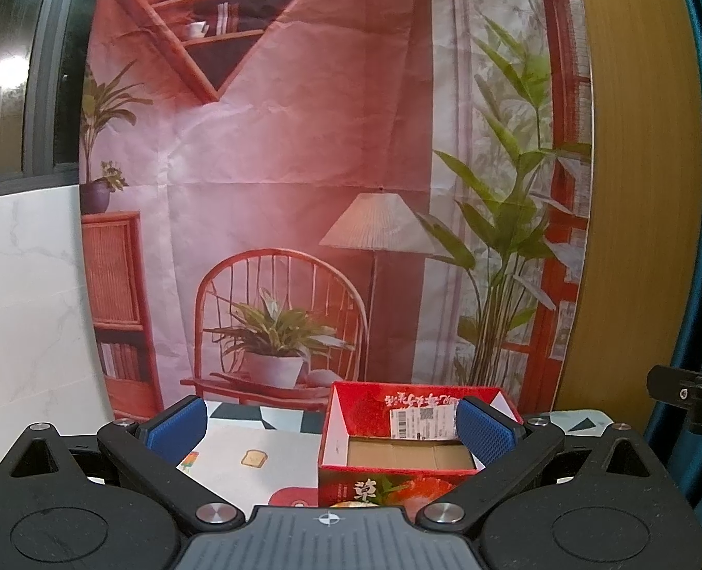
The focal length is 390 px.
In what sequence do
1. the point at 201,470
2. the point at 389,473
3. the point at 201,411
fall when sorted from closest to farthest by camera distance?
the point at 201,411, the point at 389,473, the point at 201,470

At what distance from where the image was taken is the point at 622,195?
2.186ft

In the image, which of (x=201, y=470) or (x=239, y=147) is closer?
(x=201, y=470)

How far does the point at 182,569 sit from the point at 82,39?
1.479m

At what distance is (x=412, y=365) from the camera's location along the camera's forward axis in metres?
0.833

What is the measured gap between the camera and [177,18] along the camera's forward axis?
63.3 cm

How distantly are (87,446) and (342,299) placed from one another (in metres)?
0.723

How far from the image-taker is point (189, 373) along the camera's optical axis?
0.863m

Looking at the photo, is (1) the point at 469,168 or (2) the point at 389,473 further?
(1) the point at 469,168

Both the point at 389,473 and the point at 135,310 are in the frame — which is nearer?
the point at 389,473

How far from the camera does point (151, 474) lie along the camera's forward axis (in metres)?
0.065

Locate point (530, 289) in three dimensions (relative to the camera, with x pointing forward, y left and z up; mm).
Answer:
(771, -388, -6)

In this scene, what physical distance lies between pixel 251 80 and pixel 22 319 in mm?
925

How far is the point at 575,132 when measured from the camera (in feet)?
2.209

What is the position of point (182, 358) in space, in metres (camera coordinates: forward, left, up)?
(0.850, 0.404, -0.174)

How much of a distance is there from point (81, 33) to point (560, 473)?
1.516 meters

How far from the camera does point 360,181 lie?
2.403 feet

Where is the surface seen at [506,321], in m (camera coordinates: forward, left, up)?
(0.794, -0.341, -0.078)

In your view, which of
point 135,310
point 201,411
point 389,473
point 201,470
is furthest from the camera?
point 135,310

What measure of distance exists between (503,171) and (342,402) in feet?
1.775

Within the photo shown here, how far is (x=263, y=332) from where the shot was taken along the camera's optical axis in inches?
32.56

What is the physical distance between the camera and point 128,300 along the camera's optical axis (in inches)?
31.84

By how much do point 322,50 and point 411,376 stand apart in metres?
0.718
